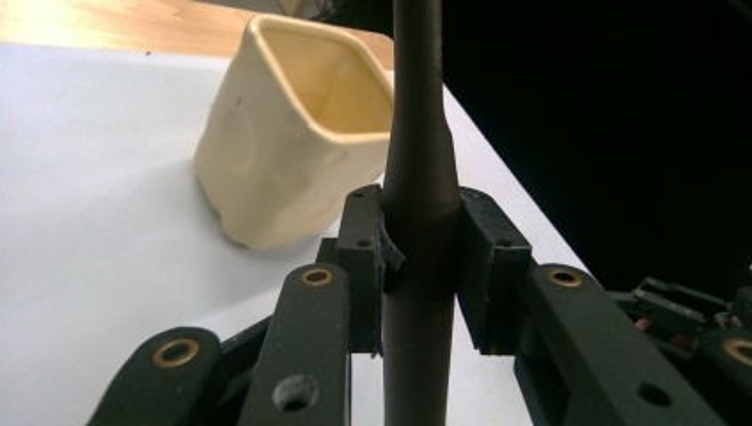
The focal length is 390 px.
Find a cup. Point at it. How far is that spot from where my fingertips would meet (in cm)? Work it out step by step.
Where the fingertips would meet: at (410, 220), depth ≈ 11.2 cm
Cup: at (293, 144), depth ≈ 16.9 cm
Forward = object depth - fingertip depth = 16.9 - 11.2 = 5.7 cm
Right of the fingertips ≈ -4.6 cm
Down from the fingertips ≈ -3.2 cm
Distance = √(forward² + right² + down²) = √(5.7² + (-4.6)² + (-3.2)²) = 8.0 cm
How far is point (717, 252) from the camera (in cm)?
93.8
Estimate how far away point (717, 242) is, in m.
0.931
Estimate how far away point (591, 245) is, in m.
1.117
